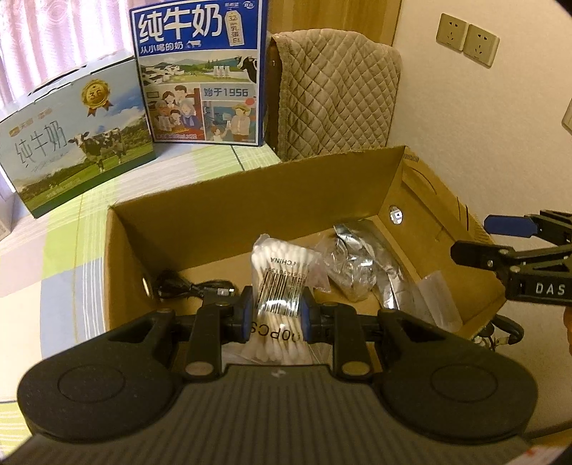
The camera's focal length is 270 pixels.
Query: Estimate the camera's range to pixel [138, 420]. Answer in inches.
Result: The camera is 1.5 inches from pixel [138, 420].
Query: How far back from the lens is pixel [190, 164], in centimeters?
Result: Roughly 43.6 centimeters.
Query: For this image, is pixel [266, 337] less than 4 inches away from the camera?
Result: nope
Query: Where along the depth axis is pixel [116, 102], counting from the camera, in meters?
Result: I'd say 0.319 meters.
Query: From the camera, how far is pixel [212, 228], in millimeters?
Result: Pixel [212, 228] sits about 272 millimeters away.
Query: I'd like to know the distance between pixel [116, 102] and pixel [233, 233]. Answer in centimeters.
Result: The distance is about 28.1 centimeters.
